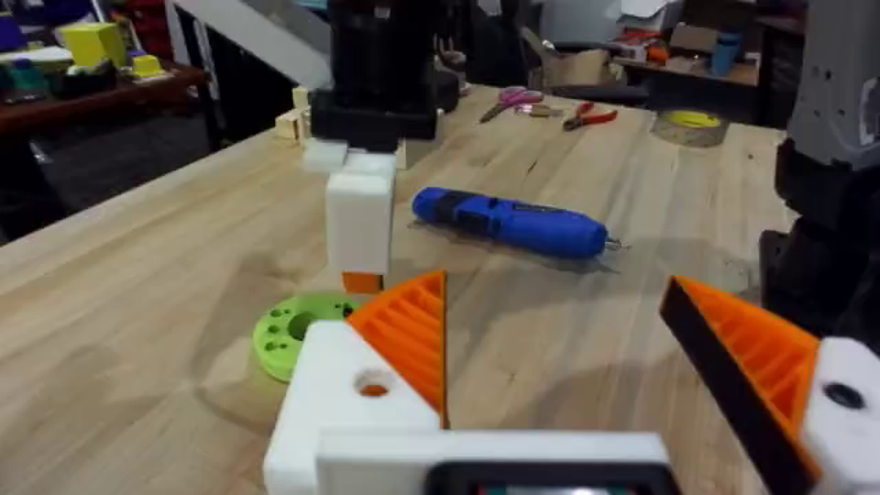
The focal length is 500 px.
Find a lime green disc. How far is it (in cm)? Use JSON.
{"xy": [282, 325], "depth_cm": 39.0}
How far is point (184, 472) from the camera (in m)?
0.309
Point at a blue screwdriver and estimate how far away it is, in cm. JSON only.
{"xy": [557, 233], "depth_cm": 48.2}
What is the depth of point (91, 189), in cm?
255.9
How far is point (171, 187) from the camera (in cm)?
63.3
